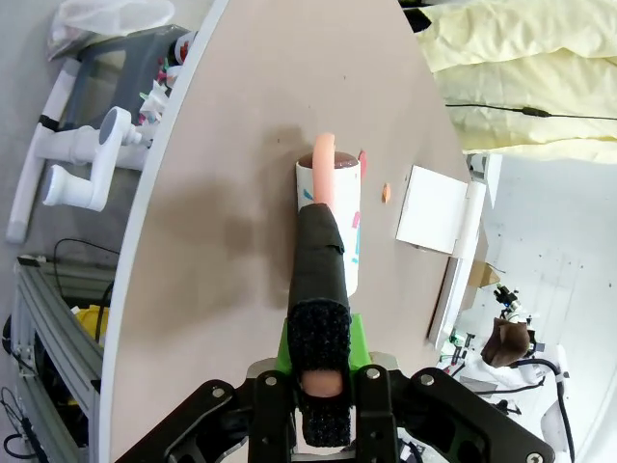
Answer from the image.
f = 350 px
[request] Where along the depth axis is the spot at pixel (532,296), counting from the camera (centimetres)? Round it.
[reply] Looking through the camera, the spot at pixel (532,296) is about 352 cm away.
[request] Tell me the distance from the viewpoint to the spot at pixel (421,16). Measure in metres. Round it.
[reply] The spot at pixel (421,16) lies at roughly 0.59 m from the camera.
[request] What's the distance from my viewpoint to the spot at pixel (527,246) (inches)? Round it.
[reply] In this image, the depth of the spot at pixel (527,246) is roughly 144 in.
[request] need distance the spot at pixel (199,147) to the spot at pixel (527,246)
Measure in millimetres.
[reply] The spot at pixel (199,147) and the spot at pixel (527,246) are 4356 mm apart.
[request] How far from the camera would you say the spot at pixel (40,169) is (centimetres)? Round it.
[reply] In this image, the depth of the spot at pixel (40,169) is roughly 68 cm.
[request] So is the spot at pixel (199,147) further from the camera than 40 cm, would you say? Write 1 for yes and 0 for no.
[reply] 0
